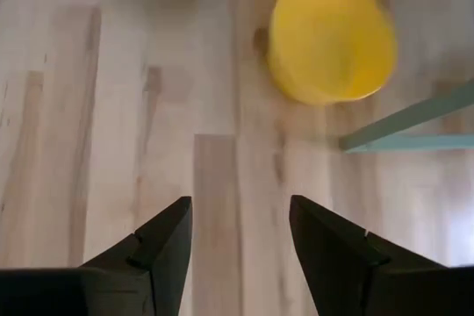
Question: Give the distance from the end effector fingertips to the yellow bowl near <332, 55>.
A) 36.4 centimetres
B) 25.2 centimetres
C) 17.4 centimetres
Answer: B

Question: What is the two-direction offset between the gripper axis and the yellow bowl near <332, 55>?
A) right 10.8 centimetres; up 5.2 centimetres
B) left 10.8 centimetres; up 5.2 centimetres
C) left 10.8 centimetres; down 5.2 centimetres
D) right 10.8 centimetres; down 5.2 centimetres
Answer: A

